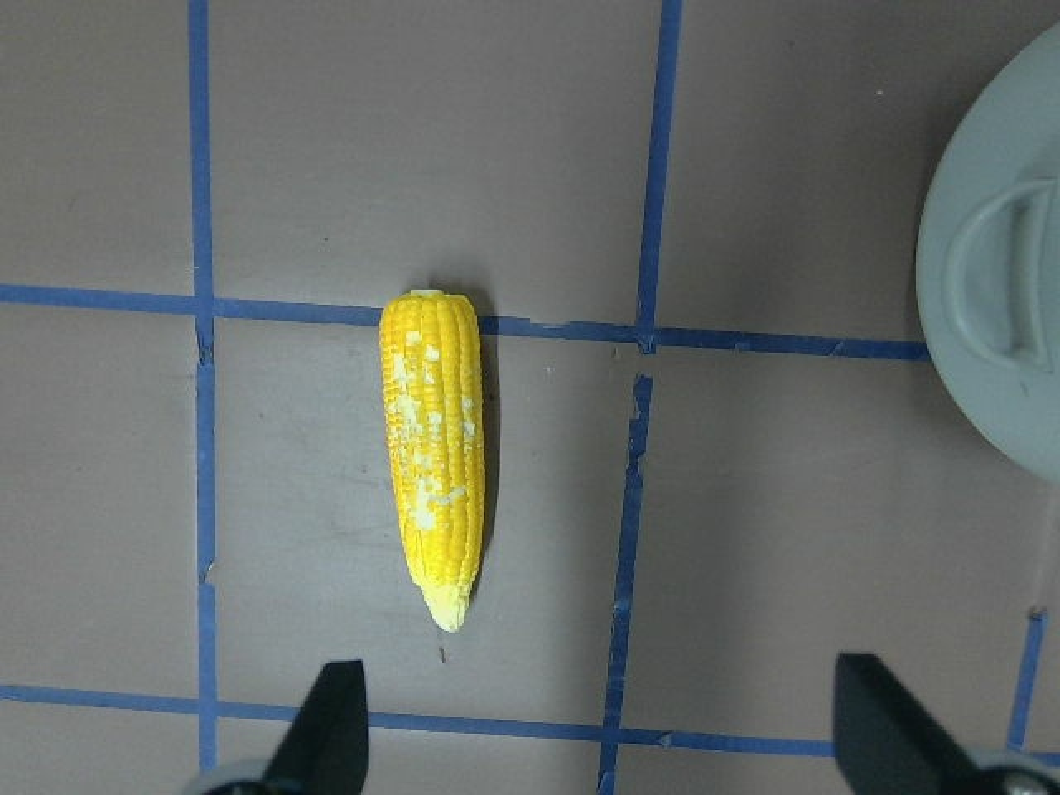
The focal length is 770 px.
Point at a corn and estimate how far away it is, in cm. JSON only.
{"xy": [428, 327], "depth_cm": 36.9}
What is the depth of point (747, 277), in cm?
40.6
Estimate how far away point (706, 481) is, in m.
0.426
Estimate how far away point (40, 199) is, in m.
0.404
